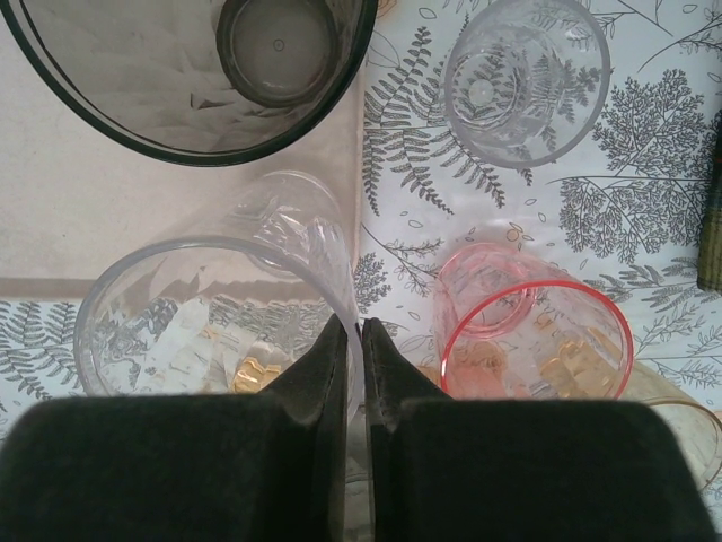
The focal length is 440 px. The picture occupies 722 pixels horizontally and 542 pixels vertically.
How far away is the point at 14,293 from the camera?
0.266 m

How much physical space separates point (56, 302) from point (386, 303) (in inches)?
8.10

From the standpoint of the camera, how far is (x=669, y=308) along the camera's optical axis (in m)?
0.282

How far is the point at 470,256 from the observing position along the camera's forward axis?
0.267m

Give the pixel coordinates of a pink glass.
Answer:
[530,328]

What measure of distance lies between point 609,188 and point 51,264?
0.332m

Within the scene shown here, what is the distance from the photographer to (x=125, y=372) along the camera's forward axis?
14.1 cm

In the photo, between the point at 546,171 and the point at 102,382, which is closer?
the point at 102,382

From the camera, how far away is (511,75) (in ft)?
0.762

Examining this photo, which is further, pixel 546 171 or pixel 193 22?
pixel 546 171

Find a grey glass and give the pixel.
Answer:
(192, 68)

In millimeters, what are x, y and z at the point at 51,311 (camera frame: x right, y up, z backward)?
(-196, -26, -277)

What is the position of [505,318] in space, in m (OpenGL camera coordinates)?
(0.090, -0.031, -0.280)

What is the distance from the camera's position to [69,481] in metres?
0.032

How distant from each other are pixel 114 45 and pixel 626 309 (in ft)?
0.985

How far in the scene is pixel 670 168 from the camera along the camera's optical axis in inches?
9.89

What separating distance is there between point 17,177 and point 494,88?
26.6cm

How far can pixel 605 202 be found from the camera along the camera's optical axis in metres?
0.257

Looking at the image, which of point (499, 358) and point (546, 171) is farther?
point (499, 358)
